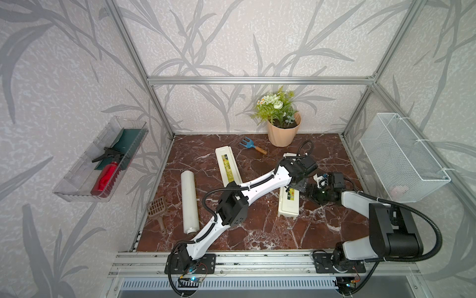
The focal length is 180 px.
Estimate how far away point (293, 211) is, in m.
0.812
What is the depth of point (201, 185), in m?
0.982
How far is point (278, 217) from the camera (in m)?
0.873
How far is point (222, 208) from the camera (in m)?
0.597
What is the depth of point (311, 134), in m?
1.230
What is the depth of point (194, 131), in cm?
126.9
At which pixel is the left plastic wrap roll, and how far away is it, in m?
(189, 201), 0.883 m
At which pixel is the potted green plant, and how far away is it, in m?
(283, 125), 1.111 m
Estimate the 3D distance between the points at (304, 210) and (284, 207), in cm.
14.3
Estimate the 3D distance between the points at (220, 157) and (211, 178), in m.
0.130
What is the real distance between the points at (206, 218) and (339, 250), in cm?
57.3
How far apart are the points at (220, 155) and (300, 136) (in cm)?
55.1
